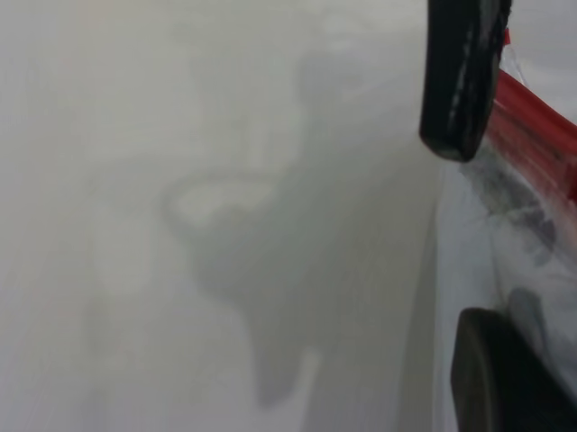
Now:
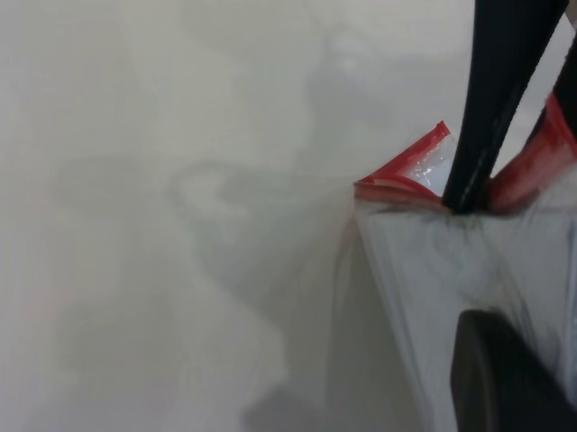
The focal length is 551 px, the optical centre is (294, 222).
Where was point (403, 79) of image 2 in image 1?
[396, 60]
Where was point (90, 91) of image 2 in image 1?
[85, 119]
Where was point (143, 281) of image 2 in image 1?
[159, 302]
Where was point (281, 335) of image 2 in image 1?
[300, 338]
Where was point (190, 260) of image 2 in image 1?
[202, 275]
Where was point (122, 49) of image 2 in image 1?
[111, 72]
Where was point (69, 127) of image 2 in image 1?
[70, 158]
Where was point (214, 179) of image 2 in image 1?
[216, 190]
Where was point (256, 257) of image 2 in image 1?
[266, 264]
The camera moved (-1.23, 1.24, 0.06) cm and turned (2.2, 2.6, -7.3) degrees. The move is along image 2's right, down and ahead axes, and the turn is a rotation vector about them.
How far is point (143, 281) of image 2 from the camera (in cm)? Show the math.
Same point in image 1: (159, 302)
Lens distortion: small
Without the rotation = (159, 302) rotated by (-2.2, -2.6, 7.3) degrees = (121, 305)
Parallax in y = 305 - 281 = 24 px
Pixels from centre = 305 - 222 = 83 px
Depth = (focal length * move down - pixels from centre * move ahead) / parallax = (551 * 1.24 - 83 * 0.06) / 24 = (683.24 - 4.98) / 24 = 678.26 / 24 = 28.3 cm
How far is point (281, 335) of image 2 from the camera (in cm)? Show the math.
Same point in image 1: (300, 338)
Lens distortion: small
Without the rotation = (300, 338) rotated by (-2.2, -2.6, 7.3) degrees = (259, 359)
Parallax in y = 359 - 335 = 24 px
Pixels from centre = 359 - 222 = 137 px
Depth = (focal length * move down - pixels from centre * move ahead) / parallax = (551 * 1.24 - 137 * 0.06) / 24 = (683.24 - 8.22) / 24 = 675.02 / 24 = 28.1 cm
